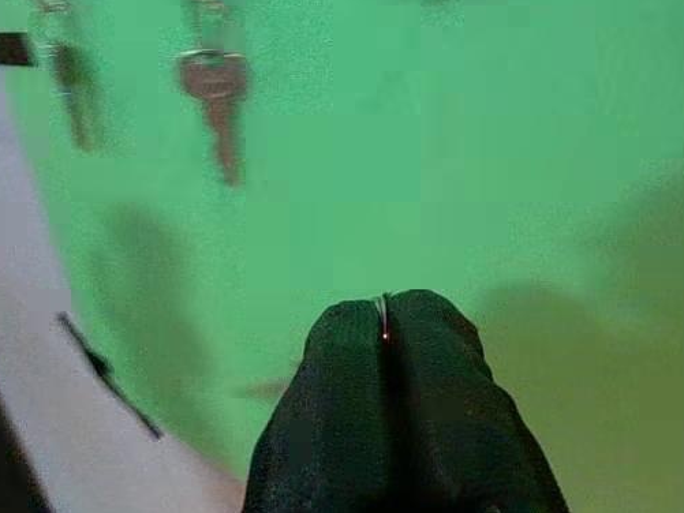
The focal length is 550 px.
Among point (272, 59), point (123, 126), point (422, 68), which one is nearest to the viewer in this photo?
point (422, 68)

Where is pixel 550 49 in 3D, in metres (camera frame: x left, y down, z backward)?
(-0.044, -0.044, -0.117)

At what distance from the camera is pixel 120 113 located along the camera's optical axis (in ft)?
0.77

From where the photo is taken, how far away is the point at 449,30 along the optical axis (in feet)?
0.42

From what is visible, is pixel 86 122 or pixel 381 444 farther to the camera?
pixel 86 122

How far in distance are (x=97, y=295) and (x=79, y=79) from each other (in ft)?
0.46

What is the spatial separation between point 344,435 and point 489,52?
0.318ft

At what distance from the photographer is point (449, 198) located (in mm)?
148

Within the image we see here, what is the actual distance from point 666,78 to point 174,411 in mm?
307

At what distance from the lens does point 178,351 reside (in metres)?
0.30

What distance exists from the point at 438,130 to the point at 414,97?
1.1cm

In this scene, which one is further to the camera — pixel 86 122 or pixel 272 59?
pixel 86 122

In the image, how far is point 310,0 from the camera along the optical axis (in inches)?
5.94

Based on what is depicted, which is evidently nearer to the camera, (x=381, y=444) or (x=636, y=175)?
(x=381, y=444)

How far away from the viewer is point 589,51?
11.3 centimetres

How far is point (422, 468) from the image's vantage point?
62 millimetres

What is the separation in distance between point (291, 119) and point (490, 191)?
0.07 meters

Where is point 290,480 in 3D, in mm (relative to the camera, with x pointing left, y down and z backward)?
(6, 25, -61)

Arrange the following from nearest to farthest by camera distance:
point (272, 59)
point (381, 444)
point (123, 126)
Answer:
point (381, 444) → point (272, 59) → point (123, 126)

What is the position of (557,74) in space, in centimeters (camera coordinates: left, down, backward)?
(-4.6, -3.9, -11.8)

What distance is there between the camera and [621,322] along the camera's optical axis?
129 mm

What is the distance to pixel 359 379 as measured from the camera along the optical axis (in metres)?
0.07

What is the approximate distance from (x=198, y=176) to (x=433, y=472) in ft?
0.59
